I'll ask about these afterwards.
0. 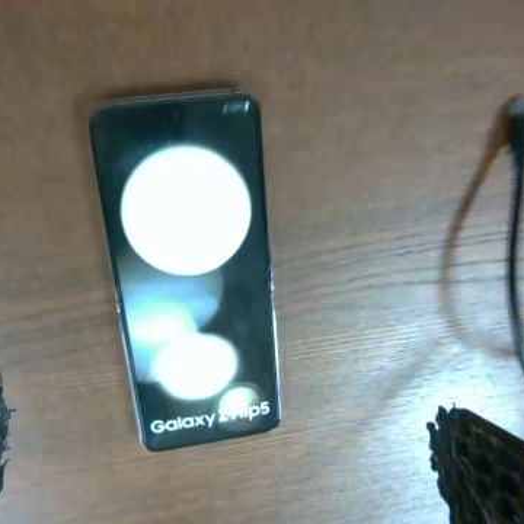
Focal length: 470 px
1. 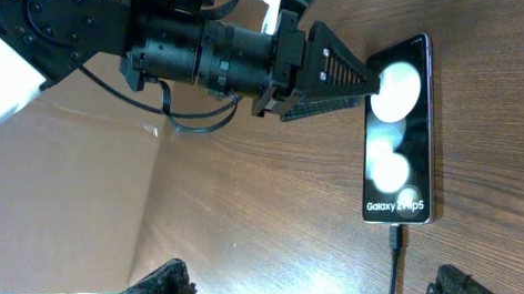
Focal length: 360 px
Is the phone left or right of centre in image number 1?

right

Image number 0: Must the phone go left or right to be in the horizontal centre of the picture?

right

